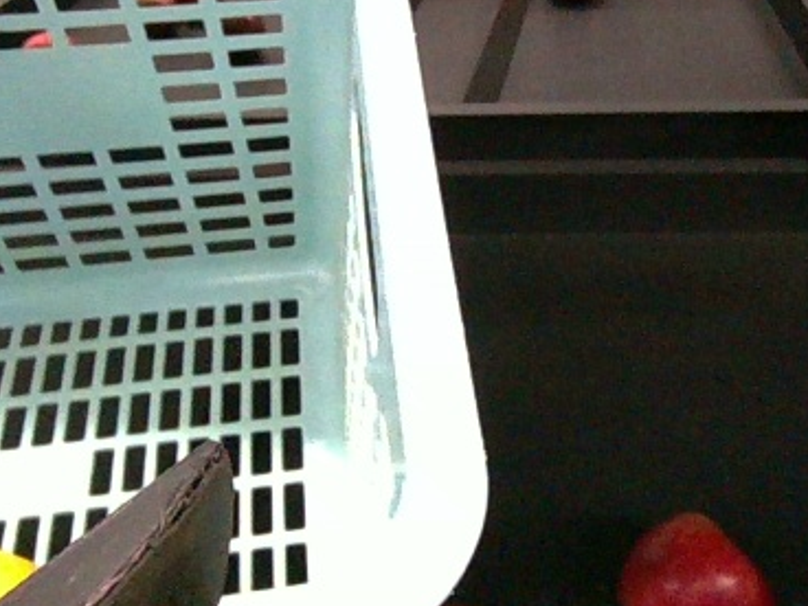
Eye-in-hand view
Which way must you shift to be aligned with the apples at <694, 582>: left or right?
[1] left
[2] right
[2] right
For the gripper to line up with the apples at <694, 582>, what vertical move in the gripper's frame is needed?
[1] up: 28.2 cm
[2] down: 28.2 cm
[2] down: 28.2 cm
Would a 10 cm advance of the TCP along its approach vector fall short of the apples at <694, 582>?
[1] No
[2] Yes
[2] Yes
